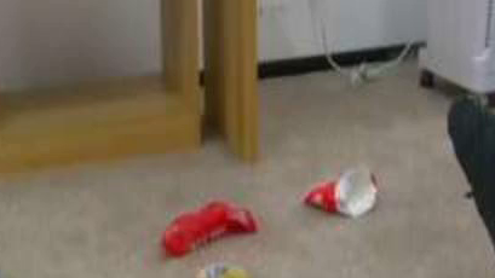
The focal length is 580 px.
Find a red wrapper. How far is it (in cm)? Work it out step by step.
Location: (220, 219)
Edge pixels: (161, 240), (250, 211)
Size in the image = sqrt((250 - 161)**2 + (240 - 211)**2) = 94 px
Actual size ~ 20.1 cm
Depth = focal length * actual size / size in the image = 580 * 20.1 / 94 = 124.0 cm
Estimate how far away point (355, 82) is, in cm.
205.7
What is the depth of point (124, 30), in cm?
201.1
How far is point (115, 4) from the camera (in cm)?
198.8
